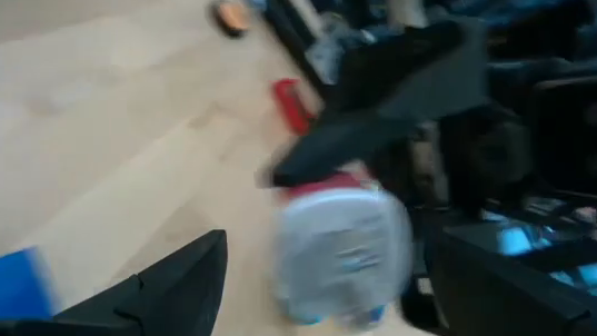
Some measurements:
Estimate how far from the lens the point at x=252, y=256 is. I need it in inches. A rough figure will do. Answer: It's roughly 11 in from the lens.
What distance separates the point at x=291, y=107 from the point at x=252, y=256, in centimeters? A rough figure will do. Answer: Around 18 cm.
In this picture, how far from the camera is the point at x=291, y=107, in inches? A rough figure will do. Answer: 16 in, roughly.
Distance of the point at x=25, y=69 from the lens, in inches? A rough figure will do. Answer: That's 8 in.
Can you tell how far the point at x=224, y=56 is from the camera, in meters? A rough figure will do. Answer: Roughly 0.36 m from the viewpoint.
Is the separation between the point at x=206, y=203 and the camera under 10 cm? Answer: Nope.
